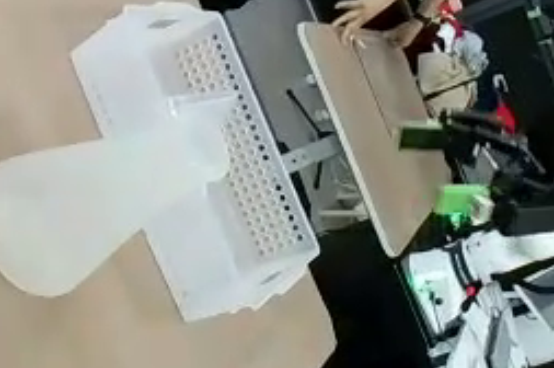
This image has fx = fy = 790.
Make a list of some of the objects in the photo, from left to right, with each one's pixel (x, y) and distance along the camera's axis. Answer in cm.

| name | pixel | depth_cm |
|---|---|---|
| white plastic basket | [244, 242] | 86.1 |
| small wooden table | [368, 88] | 209.8 |

